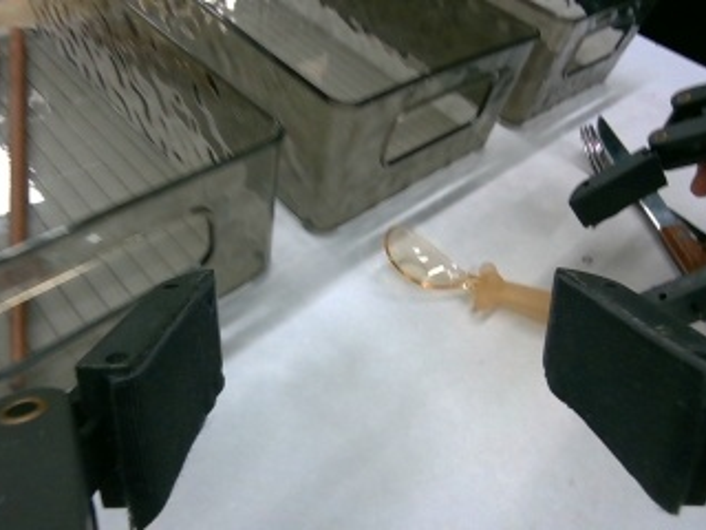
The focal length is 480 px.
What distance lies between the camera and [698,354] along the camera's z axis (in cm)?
6.7

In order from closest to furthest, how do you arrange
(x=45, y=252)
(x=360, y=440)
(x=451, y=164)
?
(x=45, y=252) → (x=360, y=440) → (x=451, y=164)

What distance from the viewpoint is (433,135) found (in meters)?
0.313

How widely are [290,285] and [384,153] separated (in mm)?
77

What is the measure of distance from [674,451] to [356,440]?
12.6cm

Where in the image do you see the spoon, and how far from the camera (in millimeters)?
(451, 274), 242 millimeters

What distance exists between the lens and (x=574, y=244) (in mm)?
274

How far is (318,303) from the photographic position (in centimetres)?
21.8

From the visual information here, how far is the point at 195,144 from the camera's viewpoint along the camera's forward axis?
0.224m

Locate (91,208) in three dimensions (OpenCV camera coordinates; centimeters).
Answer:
(-12.5, -2.7, 22.6)

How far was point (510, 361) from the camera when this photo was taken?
8.53 inches

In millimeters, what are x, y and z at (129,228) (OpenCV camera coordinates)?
(-66, -11, 139)

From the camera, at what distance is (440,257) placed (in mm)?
249

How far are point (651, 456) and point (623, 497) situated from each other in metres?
0.139

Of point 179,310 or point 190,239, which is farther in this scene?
point 190,239

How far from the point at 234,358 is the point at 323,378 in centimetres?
3.7

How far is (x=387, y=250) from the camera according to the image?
24.3 cm

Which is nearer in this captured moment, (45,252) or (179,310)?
(179,310)
